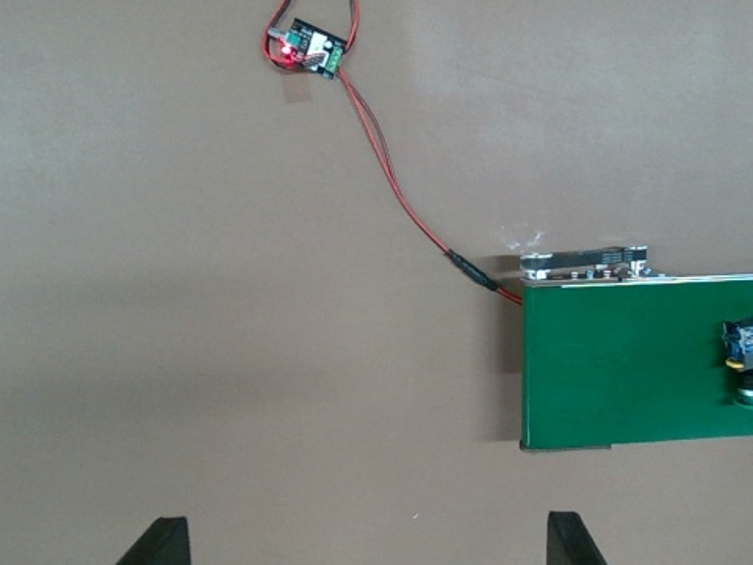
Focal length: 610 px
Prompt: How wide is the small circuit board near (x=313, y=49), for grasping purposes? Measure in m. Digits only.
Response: 0.033

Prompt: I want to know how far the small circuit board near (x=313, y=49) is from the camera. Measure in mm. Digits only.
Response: 522

